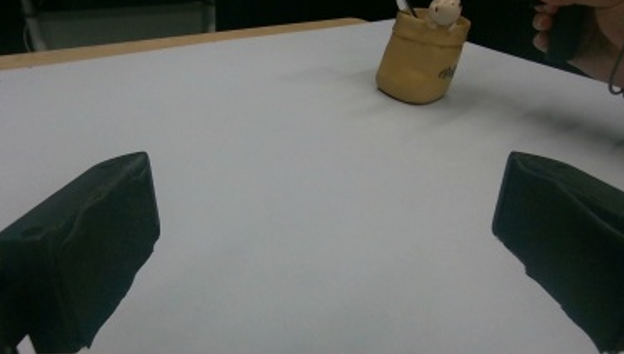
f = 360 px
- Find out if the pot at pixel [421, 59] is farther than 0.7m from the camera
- No.
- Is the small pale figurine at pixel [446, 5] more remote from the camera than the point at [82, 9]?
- No.
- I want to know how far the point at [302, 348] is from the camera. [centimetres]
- 15.2cm.
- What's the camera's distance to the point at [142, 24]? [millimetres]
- 1602mm.
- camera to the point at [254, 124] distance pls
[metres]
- 0.301m.
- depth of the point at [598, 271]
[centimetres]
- 6.5cm.
